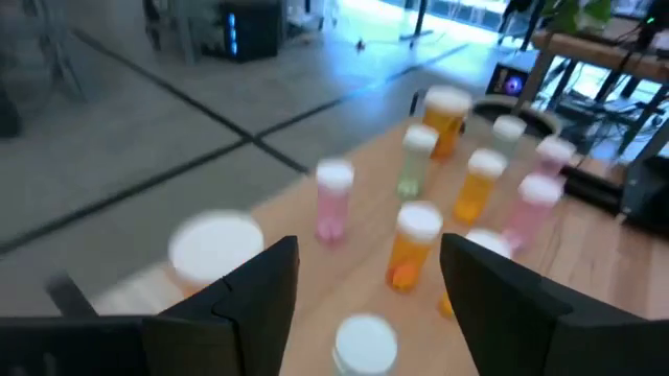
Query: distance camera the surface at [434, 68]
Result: 357.9 cm
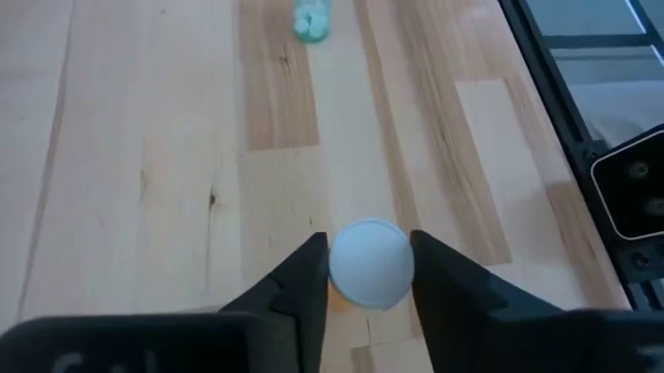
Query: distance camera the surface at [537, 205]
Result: 17.9 cm
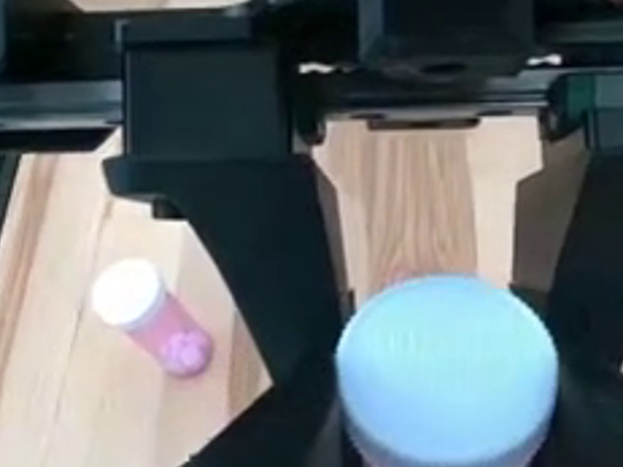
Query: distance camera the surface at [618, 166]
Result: 11.9 cm
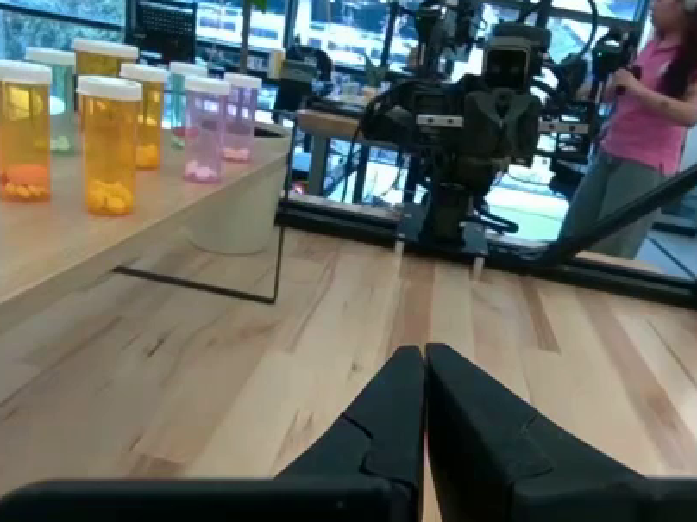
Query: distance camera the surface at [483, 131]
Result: 56.0 cm
